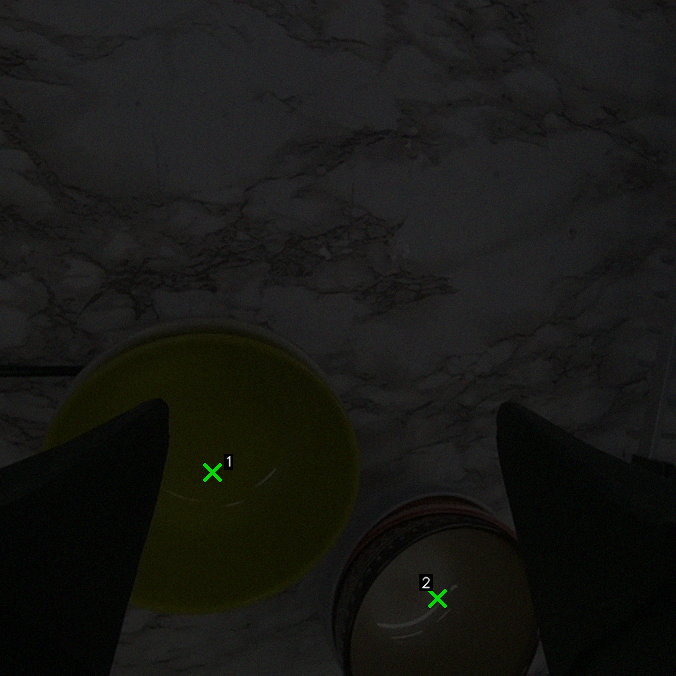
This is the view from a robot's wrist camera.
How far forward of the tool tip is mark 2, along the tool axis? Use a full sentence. The along-axis distance from the fingertips to mark 2 works out to 0.5 in.
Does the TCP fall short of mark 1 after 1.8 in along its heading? No.
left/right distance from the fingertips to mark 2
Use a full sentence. Lining my fingers up with mark 2 takes a sideways move of 2.1 in right.
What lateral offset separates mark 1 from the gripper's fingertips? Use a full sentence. The side offset from the fingertips to mark 1 works out to 2.3 in left.
